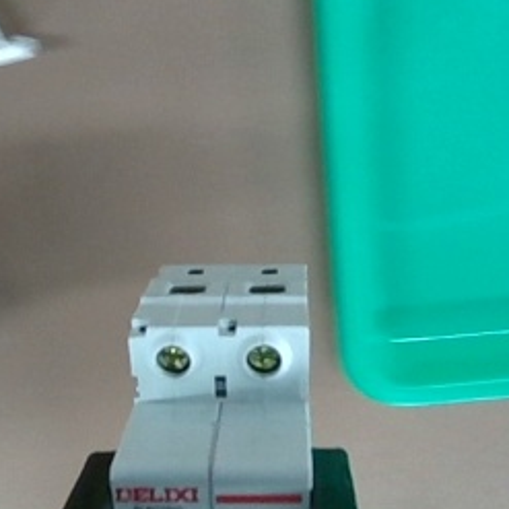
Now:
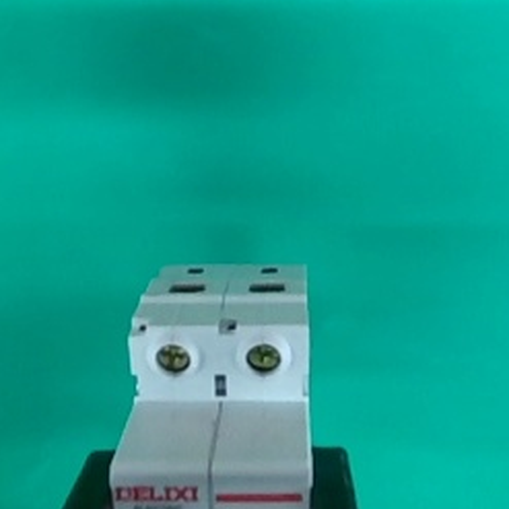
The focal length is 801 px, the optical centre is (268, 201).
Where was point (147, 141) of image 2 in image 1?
out of view
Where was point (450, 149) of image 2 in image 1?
out of view
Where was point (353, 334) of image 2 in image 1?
out of view
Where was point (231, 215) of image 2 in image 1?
out of view
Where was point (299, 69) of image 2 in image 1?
out of view
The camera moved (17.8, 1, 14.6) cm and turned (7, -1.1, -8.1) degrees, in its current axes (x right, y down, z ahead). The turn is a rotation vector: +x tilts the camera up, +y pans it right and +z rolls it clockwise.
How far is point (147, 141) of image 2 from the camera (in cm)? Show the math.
Same point in image 1: out of view, so can't triangulate
Estimated depth ~ 23.8 cm
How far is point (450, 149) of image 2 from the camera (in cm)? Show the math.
Same point in image 1: out of view, so can't triangulate
Estimated depth ~ 23.4 cm
